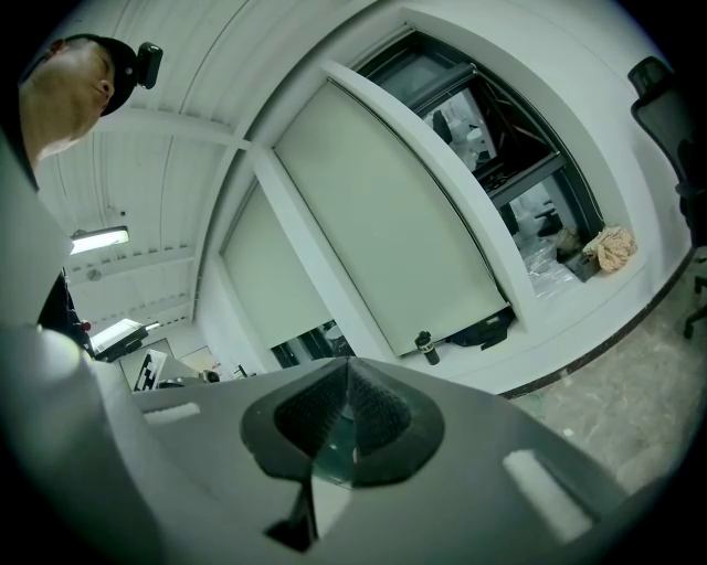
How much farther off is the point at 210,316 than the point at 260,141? How much farther the point at 210,316 is than the point at 260,141 from the camera: 1.450 m.
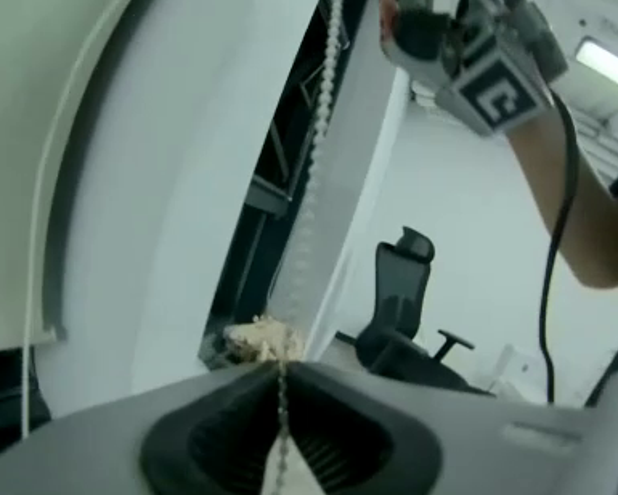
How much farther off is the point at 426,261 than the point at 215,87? How much farther the point at 426,261 is than the point at 215,87 from the camera: 1.195 m.
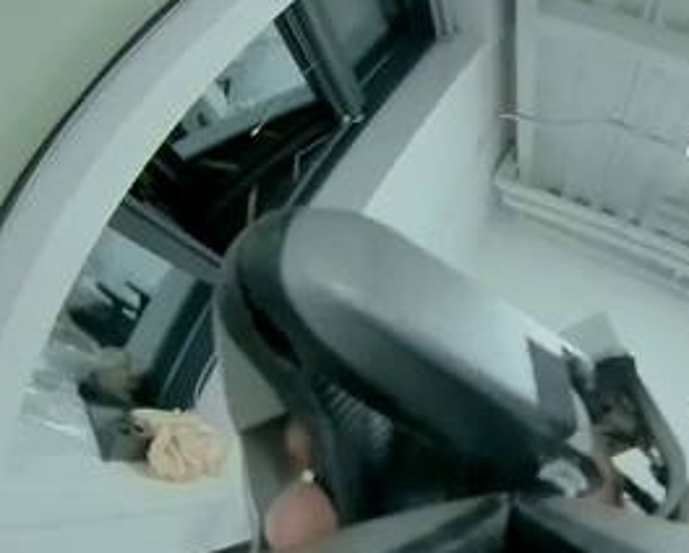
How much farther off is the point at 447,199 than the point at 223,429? How much farther the point at 447,199 is than the point at 223,429 from the camera: 0.653 m.
